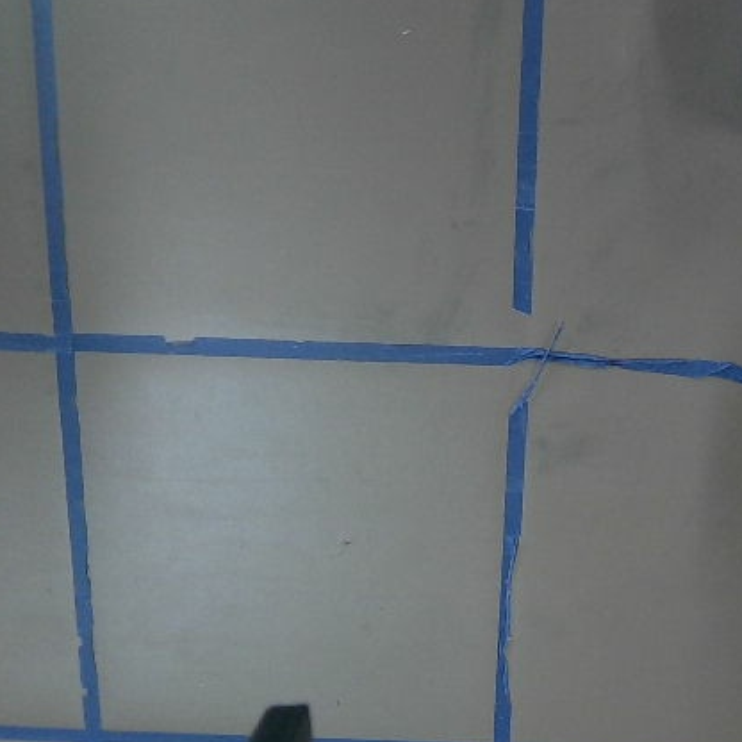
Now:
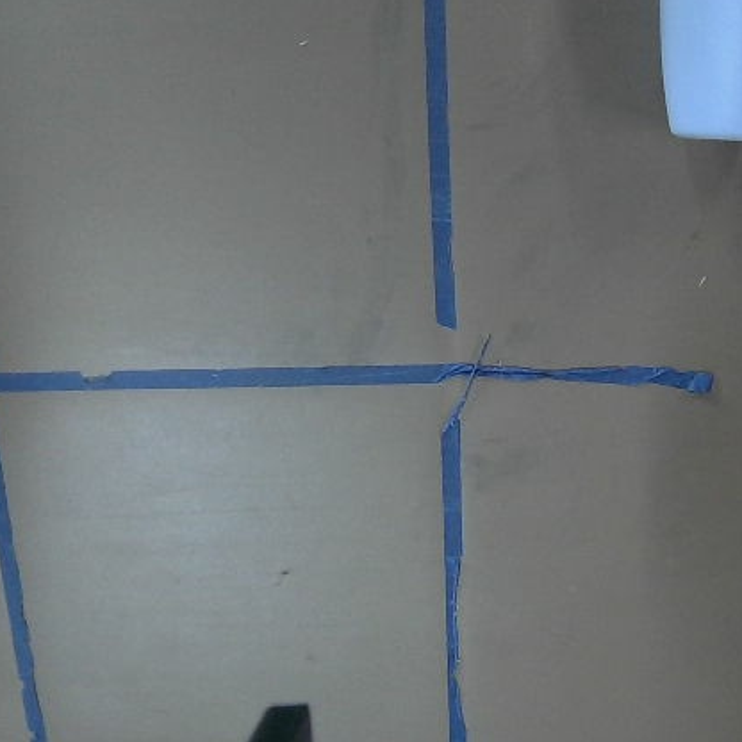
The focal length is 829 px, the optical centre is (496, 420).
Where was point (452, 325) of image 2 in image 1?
[527, 310]
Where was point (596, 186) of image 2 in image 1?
[675, 184]
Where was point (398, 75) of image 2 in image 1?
[494, 68]
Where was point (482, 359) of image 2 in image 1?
[554, 345]
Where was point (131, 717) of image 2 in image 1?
[184, 679]
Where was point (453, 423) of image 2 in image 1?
[522, 406]
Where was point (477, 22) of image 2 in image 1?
[573, 22]
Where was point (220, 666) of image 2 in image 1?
[276, 632]
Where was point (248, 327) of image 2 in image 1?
[331, 302]
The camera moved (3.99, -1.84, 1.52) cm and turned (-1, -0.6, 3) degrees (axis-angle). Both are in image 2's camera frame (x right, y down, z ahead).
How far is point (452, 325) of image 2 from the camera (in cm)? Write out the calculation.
In image 1: (527, 310)
Lens distortion: small
Without the rotation = (527, 310) rotated by (1, 0.6, -3) degrees = (530, 293)
Shift in x = 530 - 452 = 78 px
Pixels from centre = 530 - 496 = 34 px
Depth = (focal length · move right - pixels from centre · move ahead) / shift = (829 · 3.99 - 34 · 1.52) / 78 = (3307.71 - 51.68) / 78 = 3256.03 / 78 = 41.7 cm
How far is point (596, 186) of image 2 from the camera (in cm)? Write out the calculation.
In image 1: (675, 184)
Lens distortion: small
Without the rotation = (675, 184) rotated by (1, 0.6, -3) degrees = (672, 158)
Shift in x = 672 - 596 = 76 px
Pixels from centre = 672 - 496 = 176 px
Depth = (focal length · move right - pixels from centre · move ahead) / shift = (829 · 3.99 - 176 · 1.52) / 76 = (3307.71 - 267.52) / 76 = 3040.19 / 76 = 40.0 cm
